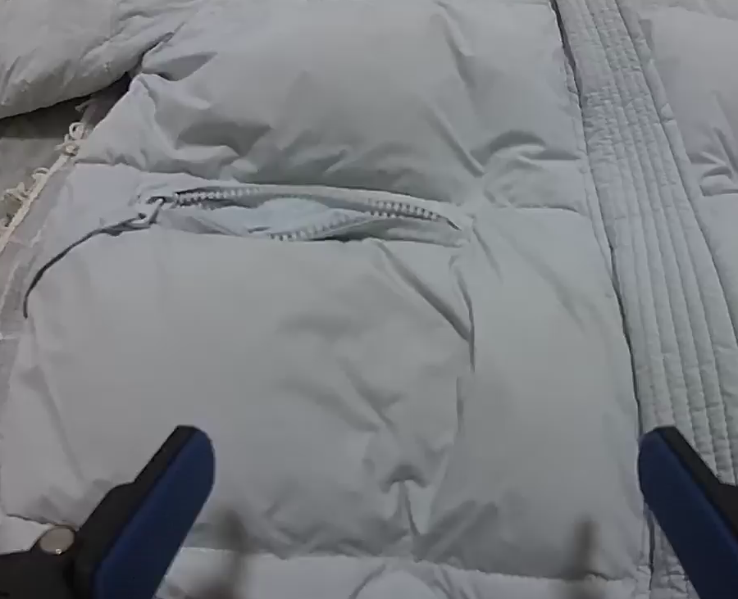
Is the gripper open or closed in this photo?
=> The gripper is open, with its two jaws spread wide apart.
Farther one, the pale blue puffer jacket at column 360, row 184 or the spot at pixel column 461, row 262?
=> The pale blue puffer jacket at column 360, row 184.
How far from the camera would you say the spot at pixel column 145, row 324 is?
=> 16.8 cm.
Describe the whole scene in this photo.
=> A pale grey puffer jacket is spread out and fills most of the view, with a partly open zippered pocket and a quilted strip down its front. Two dark blue and black gripper fingers reach in from the bottom corners.
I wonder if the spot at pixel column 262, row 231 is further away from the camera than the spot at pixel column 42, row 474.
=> Yep.
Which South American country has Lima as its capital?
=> Peru
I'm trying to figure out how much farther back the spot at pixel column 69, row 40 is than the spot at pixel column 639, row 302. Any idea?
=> 11.1 cm.
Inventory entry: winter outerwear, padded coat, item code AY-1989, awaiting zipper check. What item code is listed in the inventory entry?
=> AY-1989
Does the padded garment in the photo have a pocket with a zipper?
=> Yes, there is a zippered pocket on the front of it.
